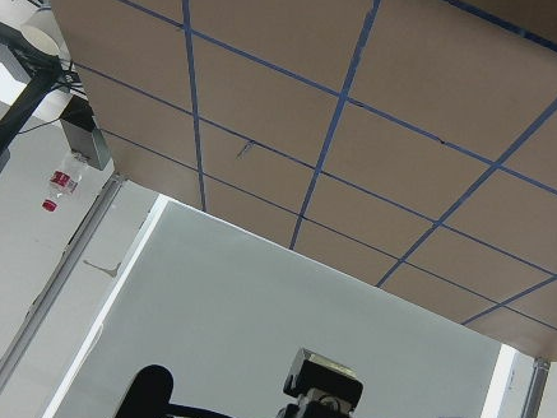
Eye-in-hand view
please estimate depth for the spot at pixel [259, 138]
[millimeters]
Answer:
1058 millimeters
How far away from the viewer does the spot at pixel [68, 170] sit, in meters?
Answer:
1.545 meters
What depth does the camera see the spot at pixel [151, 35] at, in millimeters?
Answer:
917 millimeters
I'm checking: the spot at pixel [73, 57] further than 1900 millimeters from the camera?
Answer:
No
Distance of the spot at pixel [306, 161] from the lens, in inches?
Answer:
41.6 inches
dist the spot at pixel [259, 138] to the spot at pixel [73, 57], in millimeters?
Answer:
355 millimeters
